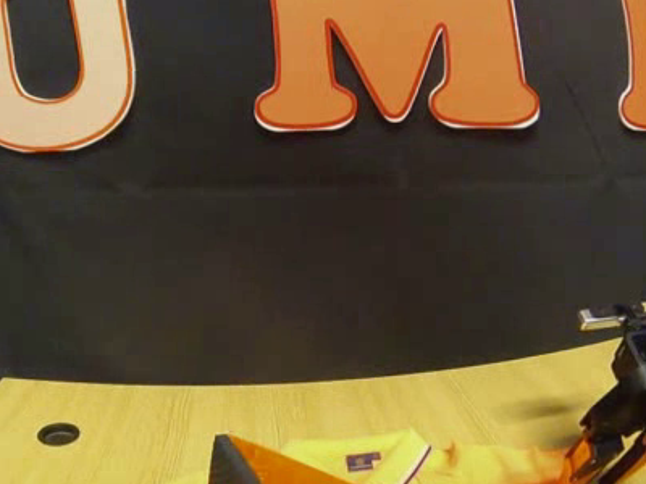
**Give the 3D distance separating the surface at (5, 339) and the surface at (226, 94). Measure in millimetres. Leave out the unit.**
529

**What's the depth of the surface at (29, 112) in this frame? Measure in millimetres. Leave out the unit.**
573

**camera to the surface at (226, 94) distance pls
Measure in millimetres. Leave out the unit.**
611

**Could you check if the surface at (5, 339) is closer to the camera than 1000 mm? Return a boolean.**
True

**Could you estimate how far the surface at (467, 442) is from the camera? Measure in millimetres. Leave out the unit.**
610

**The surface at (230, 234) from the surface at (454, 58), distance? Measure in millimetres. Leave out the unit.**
398

